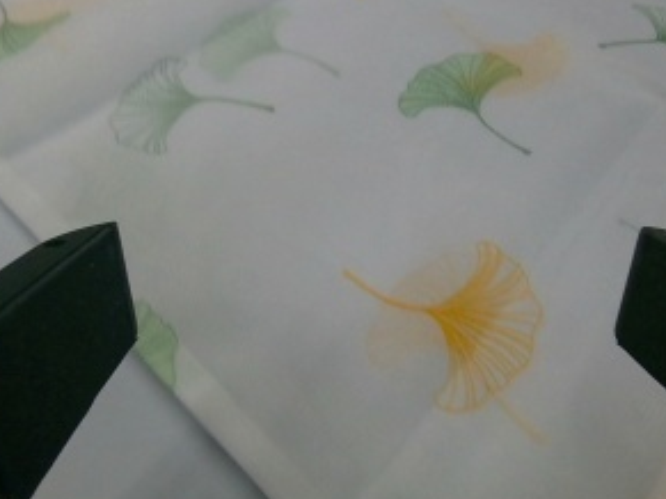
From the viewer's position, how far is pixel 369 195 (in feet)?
0.569

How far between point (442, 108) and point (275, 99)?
67 mm

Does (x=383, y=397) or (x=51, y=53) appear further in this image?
(x=51, y=53)

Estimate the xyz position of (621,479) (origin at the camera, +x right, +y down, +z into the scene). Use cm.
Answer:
(7.5, 5.9, 12.5)

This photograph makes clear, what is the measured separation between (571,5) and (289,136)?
0.508ft

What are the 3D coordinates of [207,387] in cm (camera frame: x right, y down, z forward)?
(-3.5, 3.8, 13.8)

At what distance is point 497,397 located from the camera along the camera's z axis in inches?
5.38

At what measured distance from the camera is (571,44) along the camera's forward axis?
0.712 ft

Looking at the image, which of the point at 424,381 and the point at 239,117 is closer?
the point at 424,381

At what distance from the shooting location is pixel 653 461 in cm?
12.8

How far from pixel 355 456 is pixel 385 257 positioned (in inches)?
2.40

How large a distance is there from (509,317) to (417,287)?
29 mm

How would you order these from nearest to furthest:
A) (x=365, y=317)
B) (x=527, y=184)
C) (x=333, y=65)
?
(x=365, y=317) → (x=527, y=184) → (x=333, y=65)

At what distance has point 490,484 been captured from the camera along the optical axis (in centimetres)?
12.5

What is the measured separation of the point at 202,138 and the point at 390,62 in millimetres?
86

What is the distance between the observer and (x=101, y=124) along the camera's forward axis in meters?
0.192

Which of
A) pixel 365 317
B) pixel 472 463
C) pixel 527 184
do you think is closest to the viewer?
pixel 472 463

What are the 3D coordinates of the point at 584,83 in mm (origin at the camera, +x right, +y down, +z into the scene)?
(104, -69, 203)

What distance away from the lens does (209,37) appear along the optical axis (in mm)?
221

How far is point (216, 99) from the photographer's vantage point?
0.200m

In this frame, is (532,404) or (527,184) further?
(527,184)

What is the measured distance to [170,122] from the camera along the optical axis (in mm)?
193

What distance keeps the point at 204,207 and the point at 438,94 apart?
0.103 metres
